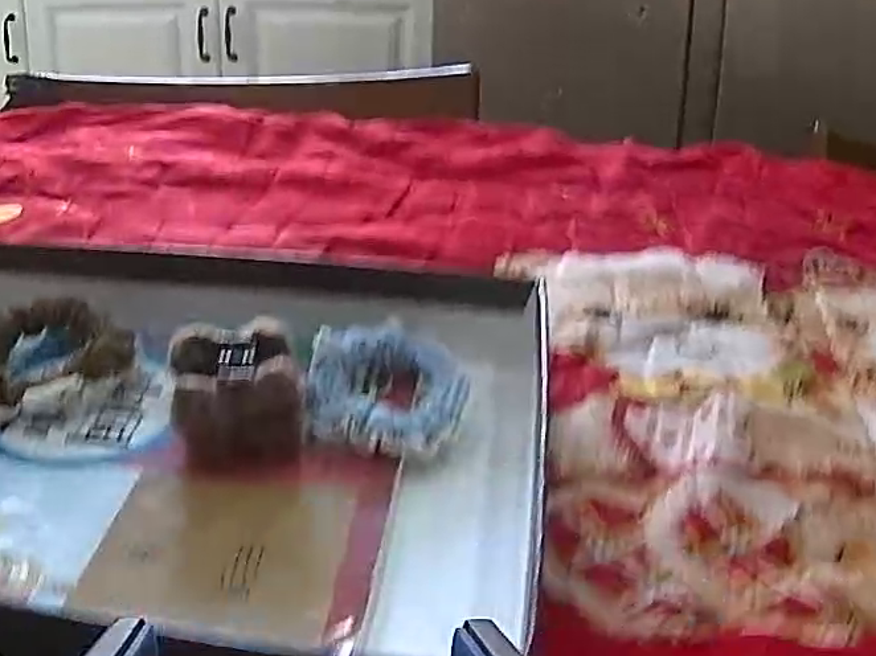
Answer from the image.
For someone standing behind the camera and looking the same way, is the brown plush hair clip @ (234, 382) to their left or right?
(a) right
(b) left
=> b
Suppose a sheet of paper hides the photo's right half. Would most of the brown plush hair clip be hidden?
(a) no
(b) yes
=> a
